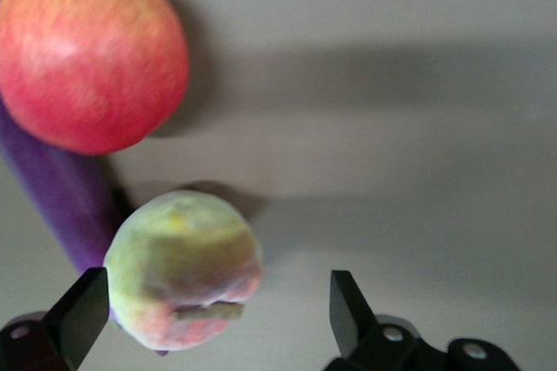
Would the eggplant survive a crop that discards everything to the left of the gripper?

no

Hit the eggplant from its left side, as seen in the image: would it move toward the picture's middle?

yes

In pixel coordinates with the origin at the top-left and y increasing downward, which has the smaller y value: the eggplant or the fruit seen at [182, 264]?

the eggplant

